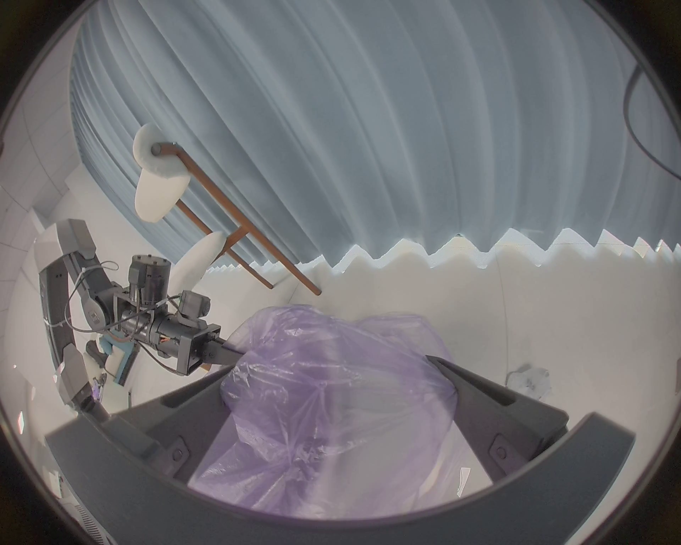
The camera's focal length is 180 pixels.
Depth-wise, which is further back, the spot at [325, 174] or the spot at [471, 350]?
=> the spot at [325, 174]
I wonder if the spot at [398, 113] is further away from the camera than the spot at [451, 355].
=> no
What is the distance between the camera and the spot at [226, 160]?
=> 51.6 cm
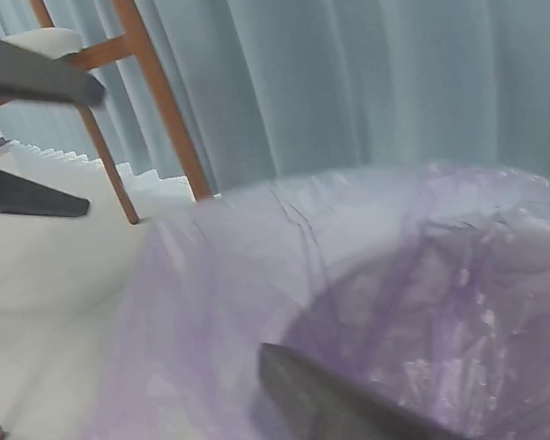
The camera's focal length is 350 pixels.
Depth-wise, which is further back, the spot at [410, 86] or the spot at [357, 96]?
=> the spot at [357, 96]
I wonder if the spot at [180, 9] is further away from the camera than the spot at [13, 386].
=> yes
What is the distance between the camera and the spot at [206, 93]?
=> 59.9 cm
